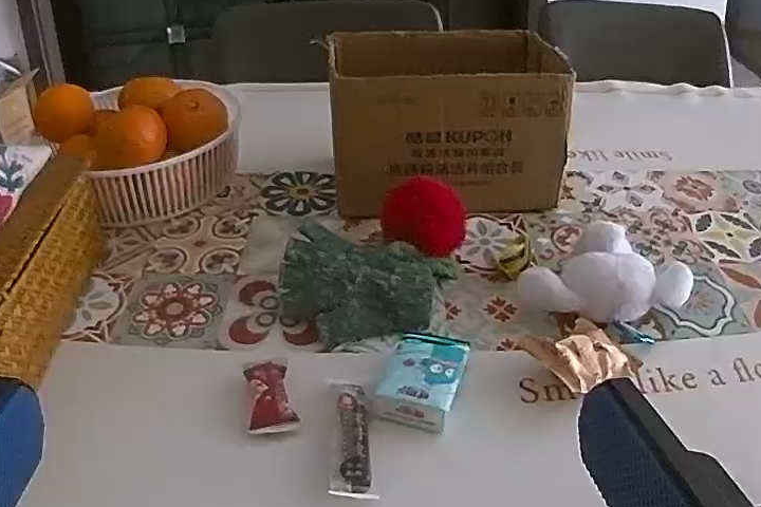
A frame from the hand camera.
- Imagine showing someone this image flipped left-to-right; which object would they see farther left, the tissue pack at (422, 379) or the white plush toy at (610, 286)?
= the white plush toy
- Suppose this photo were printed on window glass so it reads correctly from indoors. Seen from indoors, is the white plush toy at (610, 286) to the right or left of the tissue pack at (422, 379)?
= right
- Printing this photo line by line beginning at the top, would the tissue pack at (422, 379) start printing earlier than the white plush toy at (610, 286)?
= no
